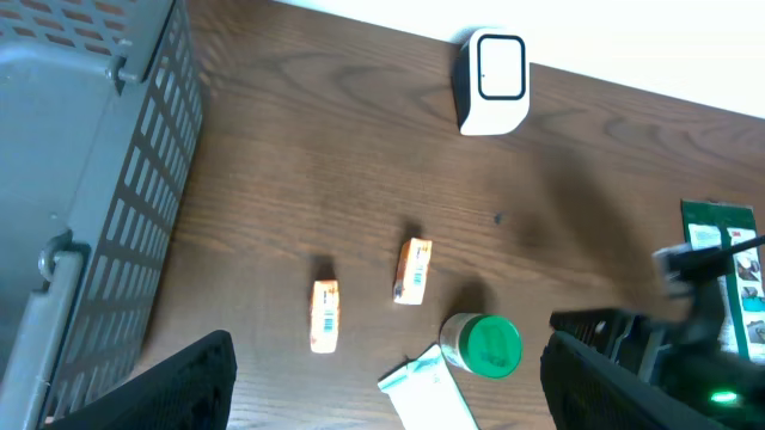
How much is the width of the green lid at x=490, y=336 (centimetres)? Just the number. 6.6
